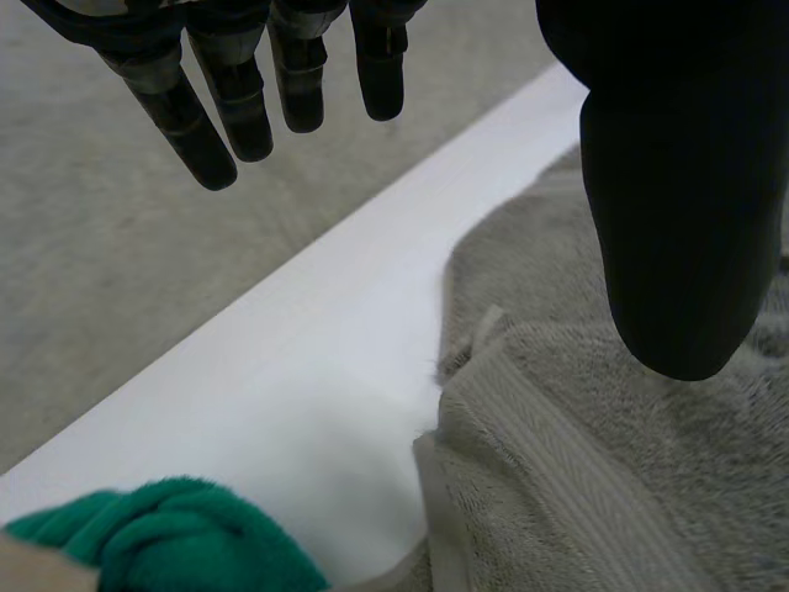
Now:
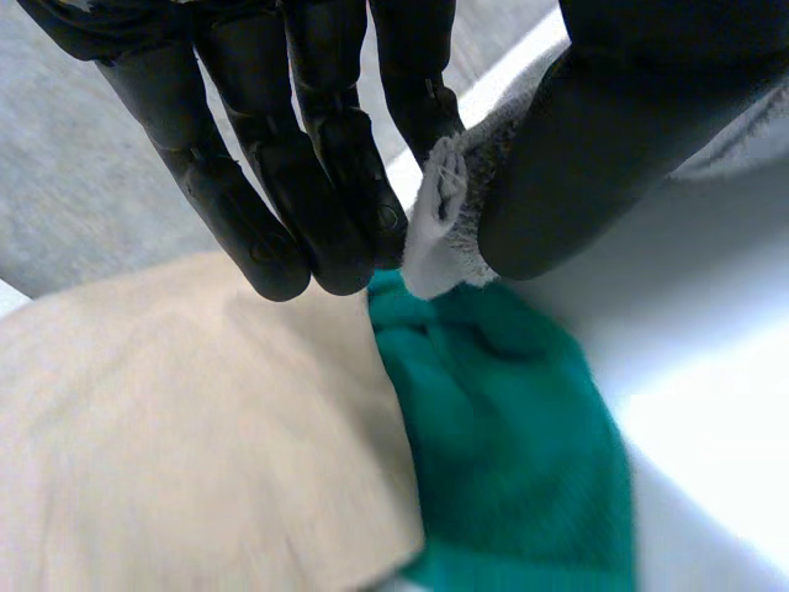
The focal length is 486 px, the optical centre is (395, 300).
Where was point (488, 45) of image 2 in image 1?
[316, 217]
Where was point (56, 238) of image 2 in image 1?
out of view
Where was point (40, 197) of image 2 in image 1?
out of view
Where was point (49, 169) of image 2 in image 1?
out of view
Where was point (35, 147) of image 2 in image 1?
out of view
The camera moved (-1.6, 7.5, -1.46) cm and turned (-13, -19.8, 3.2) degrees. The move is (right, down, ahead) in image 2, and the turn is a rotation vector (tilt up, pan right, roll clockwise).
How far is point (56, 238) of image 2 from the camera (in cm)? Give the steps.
Same point in image 1: out of view, so can't triangulate
Estimated depth ≈ 52.7 cm
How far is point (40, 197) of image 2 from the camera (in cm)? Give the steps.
Same point in image 1: out of view, so can't triangulate
Estimated depth ≈ 50.8 cm
